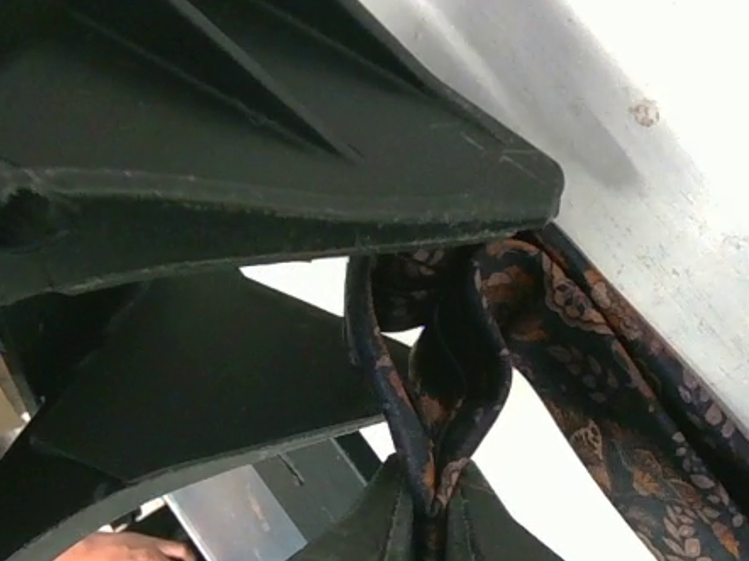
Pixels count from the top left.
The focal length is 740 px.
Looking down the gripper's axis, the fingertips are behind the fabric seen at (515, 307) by 1.5 in.
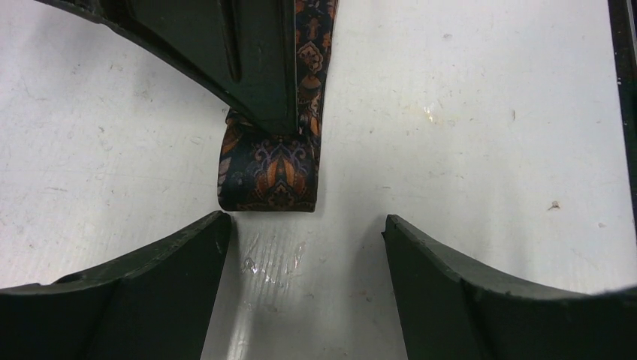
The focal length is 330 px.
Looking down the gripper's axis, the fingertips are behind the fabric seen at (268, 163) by 0.5 in.
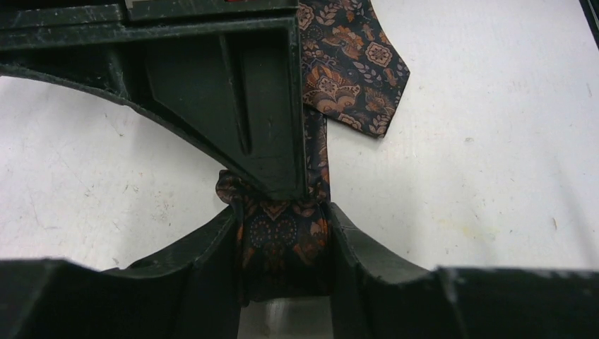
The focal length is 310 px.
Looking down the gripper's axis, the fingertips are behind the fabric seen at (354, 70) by 3.1 in.
